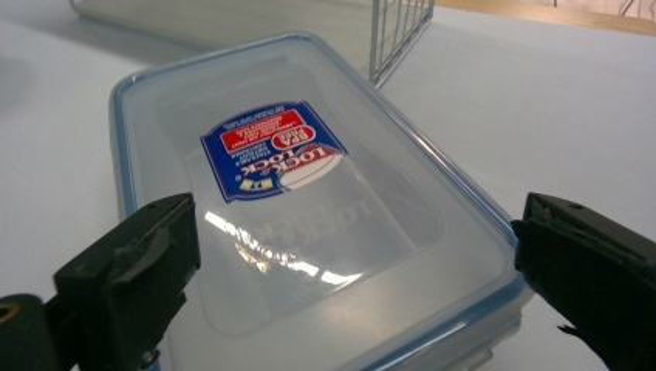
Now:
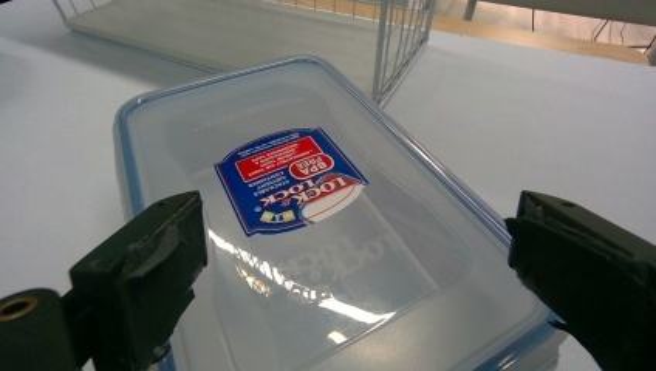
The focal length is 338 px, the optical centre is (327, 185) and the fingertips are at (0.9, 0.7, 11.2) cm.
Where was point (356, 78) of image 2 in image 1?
[353, 55]
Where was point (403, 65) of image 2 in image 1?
[404, 43]
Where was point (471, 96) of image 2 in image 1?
[473, 73]
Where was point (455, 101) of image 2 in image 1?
[457, 78]
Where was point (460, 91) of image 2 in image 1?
[462, 69]
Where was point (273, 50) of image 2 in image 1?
[272, 29]
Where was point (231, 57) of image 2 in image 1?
[230, 38]
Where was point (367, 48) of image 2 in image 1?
[367, 26]
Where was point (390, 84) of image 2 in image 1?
[390, 62]
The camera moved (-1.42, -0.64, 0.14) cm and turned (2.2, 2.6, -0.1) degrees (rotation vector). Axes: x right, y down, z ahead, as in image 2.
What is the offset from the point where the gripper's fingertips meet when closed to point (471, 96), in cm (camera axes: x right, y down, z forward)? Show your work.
Match in image 1: (473, 73)
Lens distortion: small
Corrected for the turn = (473, 73) rotated by (-2.2, -2.6, 0.1) degrees = (454, 89)
Disparity in x = 454 - 471 = -17 px
Pixels from centre = 454 - 327 = 127 px
Depth = (focal length * move right - pixels from centre * move ahead) / disparity = (338 * (-1.42) - 127 * 0.14) / (-17) = (-479.96 - 17.78) / (-17) = -497.74 / (-17) = 29.3 cm
Right of the camera = (x - centre x) * depth / focal length = (471 - 327) * 29.3 / 338 = 12.5 cm
Down from the camera = (y - centre y) * depth / focal length = (96 - 185) * 29.3 / 338 = -7.7 cm
Offset = (right, down, depth) - fingertips = (12.5, -7.7, 29.3) - (0.9, 0.7, 11.2) = (11.6, -8.4, 18.1) cm
Between the fingers? no
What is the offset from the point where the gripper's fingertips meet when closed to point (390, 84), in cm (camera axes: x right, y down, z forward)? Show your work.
Match in image 1: (390, 62)
Lens distortion: small
Corrected for the turn = (390, 62) rotated by (-2.2, -2.6, 0.1) degrees = (374, 77)
Disparity in x = 374 - 390 = -16 px
Pixels from centre = 374 - 327 = 47 px
Depth = (focal length * move right - pixels from centre * move ahead) / disparity = (338 * (-1.42) - 47 * 0.14) / (-16) = (-479.96 - 6.58) / (-16) = -486.54 / (-16) = 30.4 cm
Right of the camera = (x - centre x) * depth / focal length = (390 - 327) * 30.4 / 338 = 5.7 cm
Down from the camera = (y - centre y) * depth / focal length = (84 - 185) * 30.4 / 338 = -9.1 cm
Offset = (right, down, depth) - fingertips = (5.7, -9.1, 30.4) - (0.9, 0.7, 11.2) = (4.8, -9.8, 19.2) cm
Between the fingers? no
